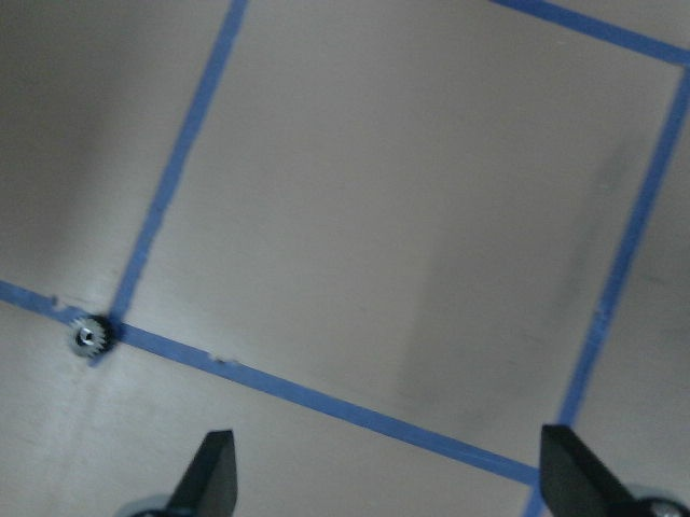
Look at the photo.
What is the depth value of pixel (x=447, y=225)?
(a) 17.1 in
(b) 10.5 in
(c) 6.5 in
b
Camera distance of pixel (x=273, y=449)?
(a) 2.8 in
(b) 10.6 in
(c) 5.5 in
b
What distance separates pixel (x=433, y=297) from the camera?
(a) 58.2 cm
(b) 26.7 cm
b
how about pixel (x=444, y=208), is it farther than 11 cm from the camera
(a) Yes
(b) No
a
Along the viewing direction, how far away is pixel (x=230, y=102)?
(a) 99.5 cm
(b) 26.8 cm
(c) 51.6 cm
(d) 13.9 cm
b
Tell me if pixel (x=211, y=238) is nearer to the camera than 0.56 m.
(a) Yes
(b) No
a
